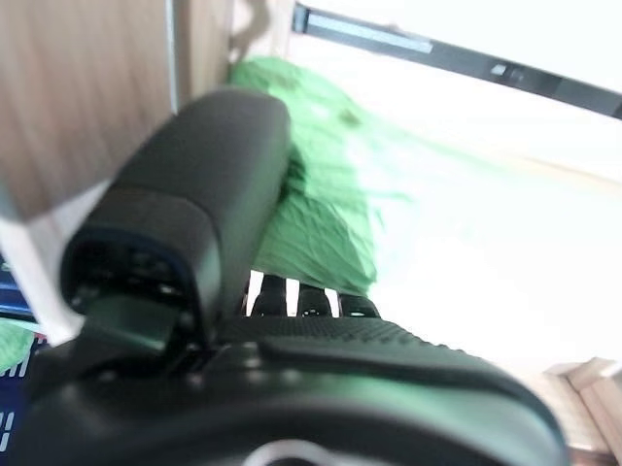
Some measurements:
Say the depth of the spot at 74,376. It's 46 mm away.
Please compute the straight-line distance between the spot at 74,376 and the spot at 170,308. About 17 mm, straight-line.
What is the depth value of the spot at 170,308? That's 52 mm.
